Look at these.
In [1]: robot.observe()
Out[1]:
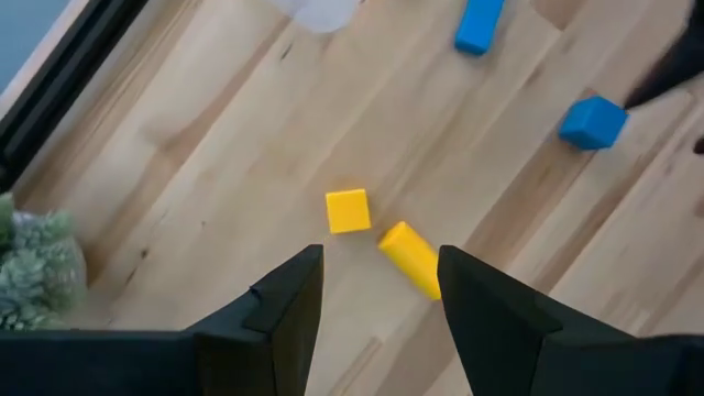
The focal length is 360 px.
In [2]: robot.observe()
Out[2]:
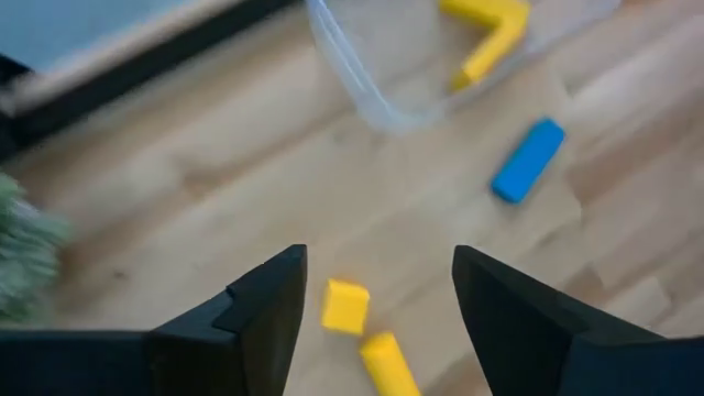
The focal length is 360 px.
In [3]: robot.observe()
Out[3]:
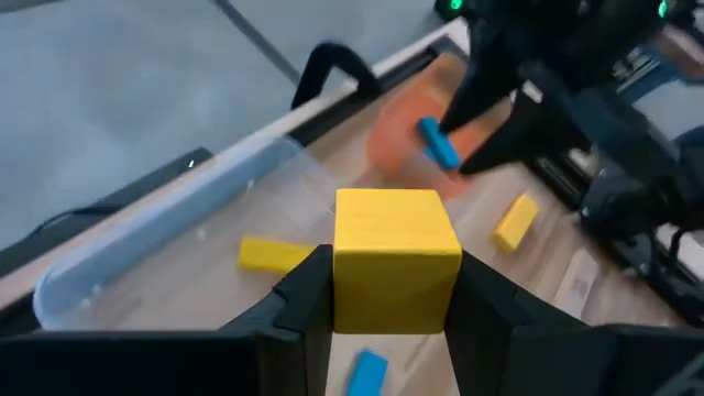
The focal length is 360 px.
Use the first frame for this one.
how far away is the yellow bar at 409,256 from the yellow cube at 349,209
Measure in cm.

About 5.9 cm

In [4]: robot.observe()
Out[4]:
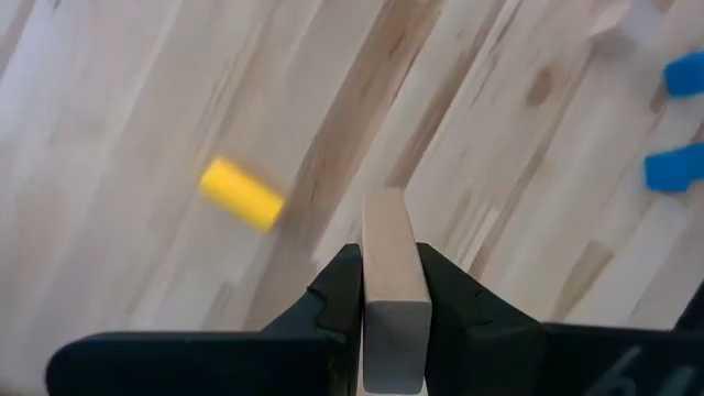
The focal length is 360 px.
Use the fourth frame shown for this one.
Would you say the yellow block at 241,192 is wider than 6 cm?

No

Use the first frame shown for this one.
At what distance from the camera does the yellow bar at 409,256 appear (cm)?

About 27.3 cm

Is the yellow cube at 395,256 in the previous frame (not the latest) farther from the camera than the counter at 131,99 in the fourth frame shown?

No

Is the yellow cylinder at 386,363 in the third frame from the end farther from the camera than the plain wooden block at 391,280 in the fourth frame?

Yes

